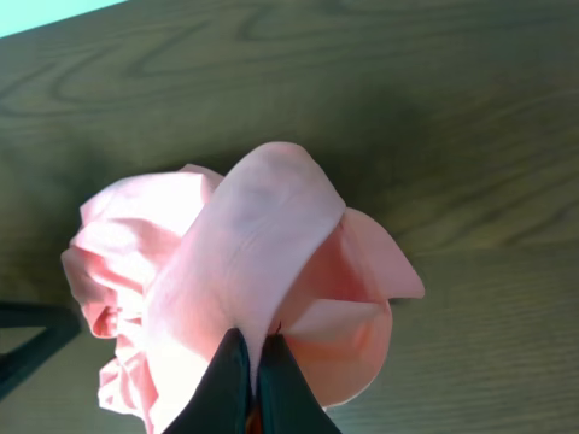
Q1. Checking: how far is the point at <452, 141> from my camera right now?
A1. 34.7 cm

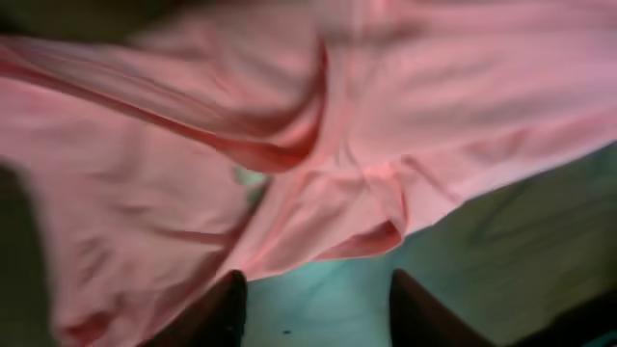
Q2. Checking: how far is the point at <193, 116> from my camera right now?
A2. 22.6 cm

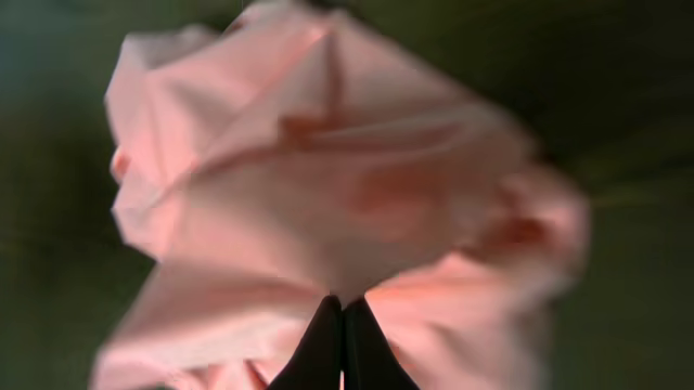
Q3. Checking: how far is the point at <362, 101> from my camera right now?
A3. 21.4 cm

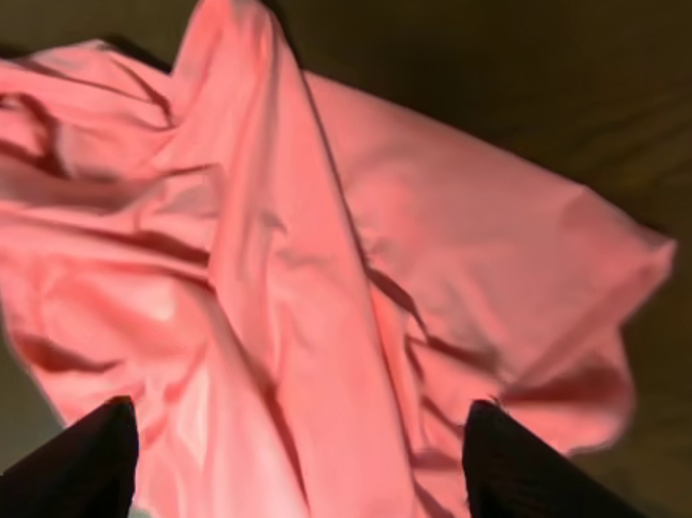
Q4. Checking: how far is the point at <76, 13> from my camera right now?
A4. 33.0 cm

